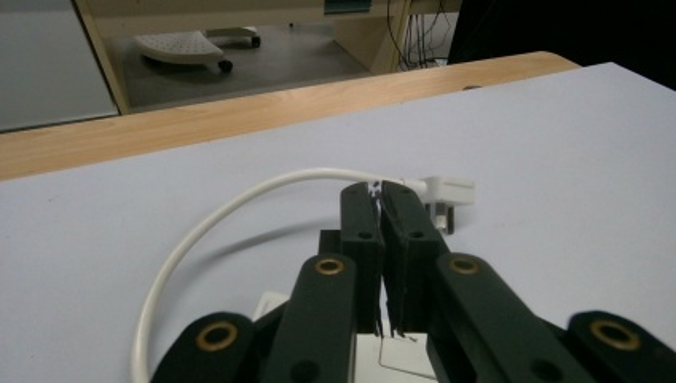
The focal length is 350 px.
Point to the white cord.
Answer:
(238, 201)

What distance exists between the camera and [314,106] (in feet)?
1.275

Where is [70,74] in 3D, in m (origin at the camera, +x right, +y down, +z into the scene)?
(-0.860, -0.378, 1.103)

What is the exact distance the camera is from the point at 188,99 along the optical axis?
1459 mm

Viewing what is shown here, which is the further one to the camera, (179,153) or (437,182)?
(179,153)

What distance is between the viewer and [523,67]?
51.6cm

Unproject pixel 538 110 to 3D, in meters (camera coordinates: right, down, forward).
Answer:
(0.226, -0.092, 0.390)

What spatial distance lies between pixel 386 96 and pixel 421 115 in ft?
0.259

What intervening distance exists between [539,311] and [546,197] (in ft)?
0.374

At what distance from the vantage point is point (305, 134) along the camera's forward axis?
12.35 inches

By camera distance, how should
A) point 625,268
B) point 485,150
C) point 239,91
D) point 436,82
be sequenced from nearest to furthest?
point 625,268 → point 485,150 → point 436,82 → point 239,91

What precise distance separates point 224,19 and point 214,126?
1.073 m

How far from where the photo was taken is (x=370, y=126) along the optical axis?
0.333m

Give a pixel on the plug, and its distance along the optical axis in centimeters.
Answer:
[448, 192], 22.7 centimeters

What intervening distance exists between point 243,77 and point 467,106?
4.800ft

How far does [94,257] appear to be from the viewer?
0.676 ft

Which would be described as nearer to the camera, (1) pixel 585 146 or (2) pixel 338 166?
(2) pixel 338 166

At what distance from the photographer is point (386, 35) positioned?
1.584 meters

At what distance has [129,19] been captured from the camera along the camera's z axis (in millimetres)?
1101
